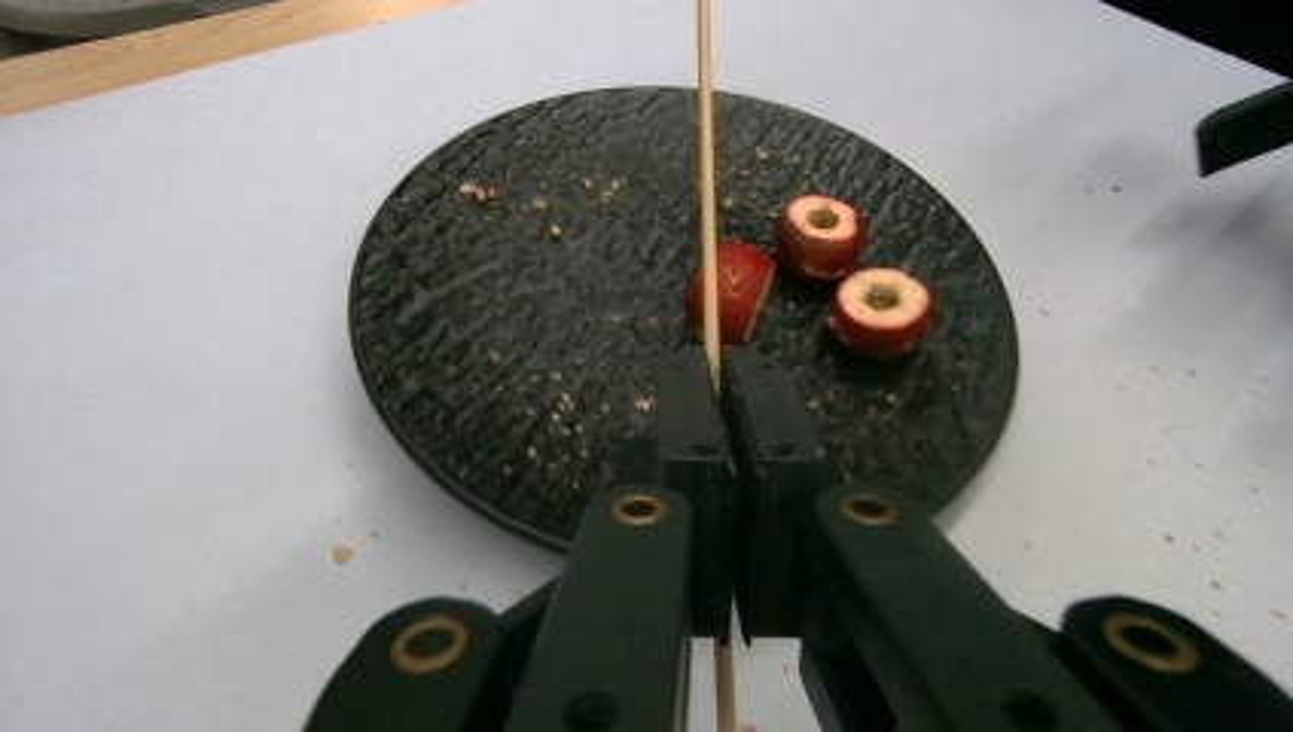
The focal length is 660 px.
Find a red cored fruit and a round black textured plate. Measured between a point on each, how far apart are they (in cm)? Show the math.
Red cored fruit: at (882, 309), depth: about 20.8 cm
Round black textured plate: at (526, 263), depth: about 22.3 cm
Gap across the image: about 11.6 cm
Depth gap = 22.3 - 20.8 = 1.5 cm
Straight-line distance = sqrt(gap across the image^2 + depth gap^2) = sqrt(11.6^2 + 1.5^2) = 11.7 cm
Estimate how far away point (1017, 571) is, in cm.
18.2
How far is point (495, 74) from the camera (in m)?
0.31
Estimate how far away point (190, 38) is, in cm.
33.3
